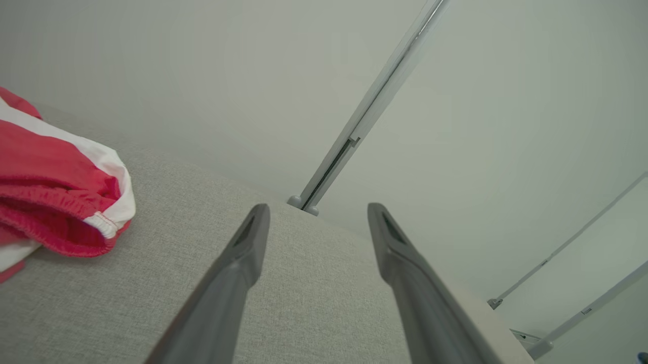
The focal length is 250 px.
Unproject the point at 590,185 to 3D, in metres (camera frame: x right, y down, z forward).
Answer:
(1.004, -0.025, 0.880)

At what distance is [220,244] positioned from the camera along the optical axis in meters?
0.283

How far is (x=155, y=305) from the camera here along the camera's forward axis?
0.637 ft

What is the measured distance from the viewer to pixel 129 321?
176 mm

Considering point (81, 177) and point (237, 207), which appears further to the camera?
point (237, 207)

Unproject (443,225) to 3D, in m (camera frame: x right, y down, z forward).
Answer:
(0.442, 0.123, 0.911)

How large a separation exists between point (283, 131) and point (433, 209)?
57.8 cm

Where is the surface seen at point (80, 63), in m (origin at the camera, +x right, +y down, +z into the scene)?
(-0.588, -0.311, 0.561)

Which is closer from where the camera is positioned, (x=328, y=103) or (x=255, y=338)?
(x=255, y=338)

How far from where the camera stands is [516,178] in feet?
2.766

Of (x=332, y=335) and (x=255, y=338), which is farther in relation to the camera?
(x=332, y=335)

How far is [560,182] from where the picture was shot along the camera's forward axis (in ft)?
2.830

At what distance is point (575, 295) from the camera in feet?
3.814

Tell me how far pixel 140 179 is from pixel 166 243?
0.365ft

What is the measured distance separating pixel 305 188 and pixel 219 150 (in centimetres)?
28.1

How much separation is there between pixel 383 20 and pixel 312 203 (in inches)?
21.68

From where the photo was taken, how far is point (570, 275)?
3.564 feet

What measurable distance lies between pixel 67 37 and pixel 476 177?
119.3cm

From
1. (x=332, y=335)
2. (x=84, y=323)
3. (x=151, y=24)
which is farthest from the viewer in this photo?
(x=151, y=24)

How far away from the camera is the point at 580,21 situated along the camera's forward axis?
0.628 metres

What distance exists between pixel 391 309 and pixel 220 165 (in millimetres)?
608

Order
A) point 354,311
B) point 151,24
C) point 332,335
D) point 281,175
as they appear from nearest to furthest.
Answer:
point 332,335, point 354,311, point 151,24, point 281,175

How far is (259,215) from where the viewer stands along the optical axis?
3.86 inches
